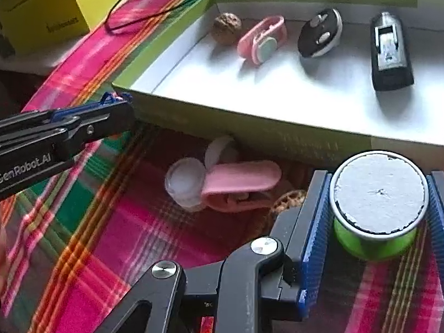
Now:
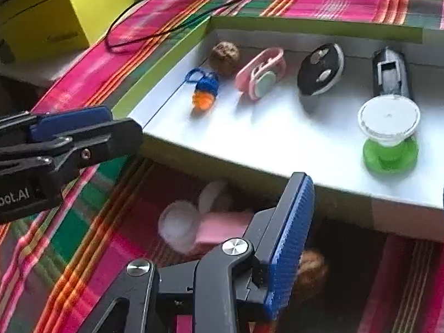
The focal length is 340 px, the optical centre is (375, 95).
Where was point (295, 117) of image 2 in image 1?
[297, 76]
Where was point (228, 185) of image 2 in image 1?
[233, 140]
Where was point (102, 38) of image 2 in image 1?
[102, 23]
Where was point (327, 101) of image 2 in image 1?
[327, 62]
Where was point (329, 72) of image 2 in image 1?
[328, 34]
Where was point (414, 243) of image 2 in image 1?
hidden
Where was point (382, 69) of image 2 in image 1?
[379, 32]
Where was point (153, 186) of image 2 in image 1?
[159, 150]
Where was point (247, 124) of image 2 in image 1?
[251, 83]
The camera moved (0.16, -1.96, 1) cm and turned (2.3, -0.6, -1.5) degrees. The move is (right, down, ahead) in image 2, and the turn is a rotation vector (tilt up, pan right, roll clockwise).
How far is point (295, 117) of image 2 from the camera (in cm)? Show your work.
In image 1: (297, 76)
Lens distortion: small
Corrected for the turn = (297, 76) rotated by (-2.3, 0.6, 1.5) degrees = (301, 88)
Disparity in y = 88 - 117 = -29 px
Pixels from centre = 88 - 95 = -7 px
Depth = (focal length * move down - pixels from centre * move ahead) / disparity = (340 * (-1.96) - (-7) * 1) / (-29) = (-666.4 - (-7)) / (-29) = -659.4 / (-29) = 22.7 cm
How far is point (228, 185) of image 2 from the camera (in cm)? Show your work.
In image 1: (233, 140)
Lens distortion: too large to triangulate
Estimated depth ~ 17.4 cm
